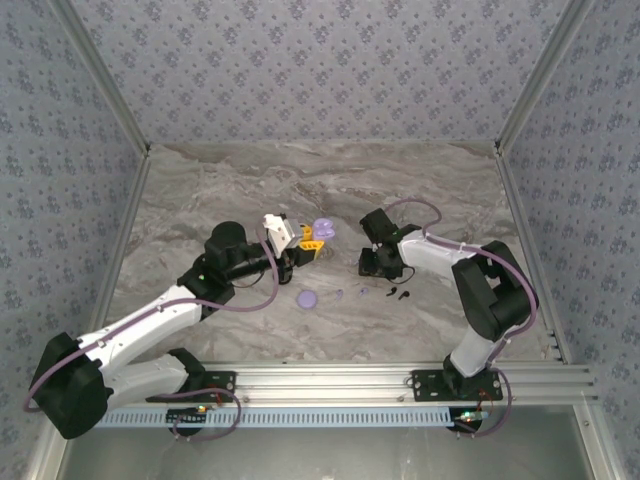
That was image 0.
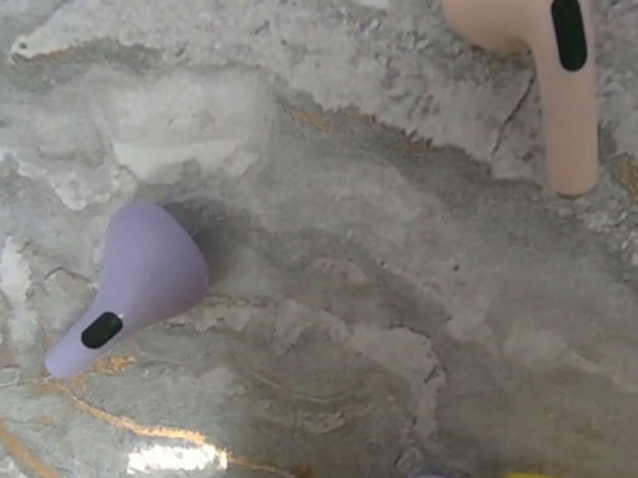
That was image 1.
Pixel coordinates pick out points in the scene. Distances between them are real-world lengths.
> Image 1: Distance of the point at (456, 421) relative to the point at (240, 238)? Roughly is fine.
Roughly 4 cm in a straight line.
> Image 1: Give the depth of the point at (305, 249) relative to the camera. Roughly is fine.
Around 9 cm.
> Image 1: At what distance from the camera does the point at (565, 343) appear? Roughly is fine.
It's about 8 cm away.
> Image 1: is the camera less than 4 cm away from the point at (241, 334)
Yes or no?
no
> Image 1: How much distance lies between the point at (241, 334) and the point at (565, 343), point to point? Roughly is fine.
Roughly 5 cm in a straight line.
